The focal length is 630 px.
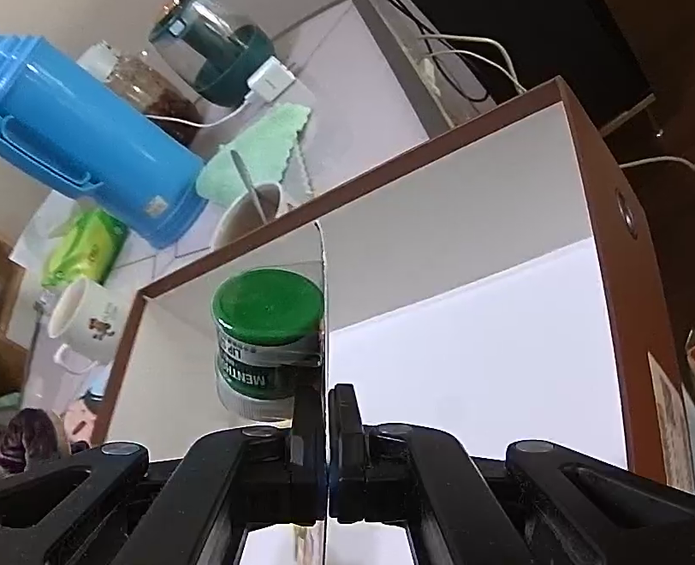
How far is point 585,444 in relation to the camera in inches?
11.82

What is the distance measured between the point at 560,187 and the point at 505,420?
13.0 cm

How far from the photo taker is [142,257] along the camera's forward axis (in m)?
0.818

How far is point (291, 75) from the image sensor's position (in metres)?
0.776

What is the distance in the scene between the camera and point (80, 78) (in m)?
0.665

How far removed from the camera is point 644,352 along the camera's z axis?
0.704 ft

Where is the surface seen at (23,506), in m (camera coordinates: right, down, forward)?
(-0.043, 0.030, 0.074)

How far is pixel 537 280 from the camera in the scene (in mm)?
373

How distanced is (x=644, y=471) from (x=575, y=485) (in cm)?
11.0

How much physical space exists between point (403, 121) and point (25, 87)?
413 mm

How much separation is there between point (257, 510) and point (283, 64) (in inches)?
32.32

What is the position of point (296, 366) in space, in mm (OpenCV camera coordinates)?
(-11, 19, 141)

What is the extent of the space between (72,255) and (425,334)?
62.2cm

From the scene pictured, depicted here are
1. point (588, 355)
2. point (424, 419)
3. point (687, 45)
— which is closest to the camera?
point (588, 355)

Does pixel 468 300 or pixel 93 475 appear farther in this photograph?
pixel 468 300

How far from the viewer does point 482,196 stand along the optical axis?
341mm

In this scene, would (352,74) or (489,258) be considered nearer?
(489,258)

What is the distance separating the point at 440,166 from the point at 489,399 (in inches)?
5.27

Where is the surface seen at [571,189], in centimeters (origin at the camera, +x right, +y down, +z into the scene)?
(12.2, -4.9, 33.0)

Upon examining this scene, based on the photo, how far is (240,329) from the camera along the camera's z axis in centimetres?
14.1

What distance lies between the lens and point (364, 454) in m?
0.102

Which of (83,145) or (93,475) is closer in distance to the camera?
(93,475)

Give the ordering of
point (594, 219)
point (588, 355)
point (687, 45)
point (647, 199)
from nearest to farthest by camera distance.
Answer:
point (594, 219) < point (588, 355) < point (647, 199) < point (687, 45)
